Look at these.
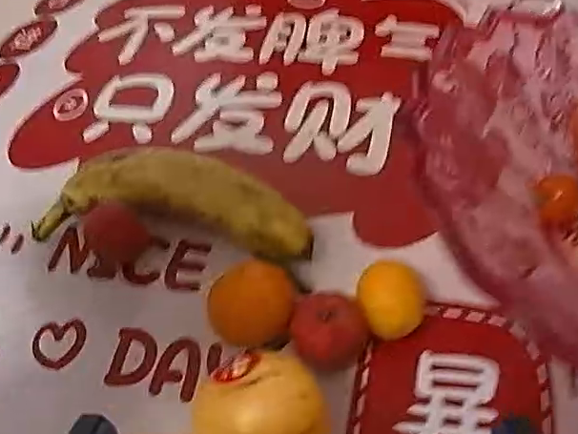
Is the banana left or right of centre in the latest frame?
Left
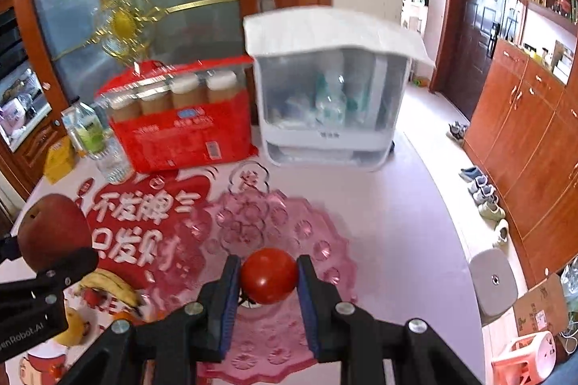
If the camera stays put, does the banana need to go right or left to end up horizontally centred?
Right
